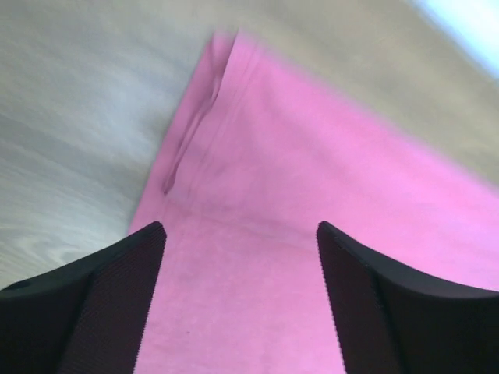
How big is the sideways gap from the hand to the pink cloth seen at (267, 155), and which way in meters? Roughly is fine. Digits only. Count right as positive. -> 0.02
How far past the fingertips, in the pointing direction, is the pink cloth seen at (267, 155) in meters? Roughly is fine. Digits only. -> 0.10
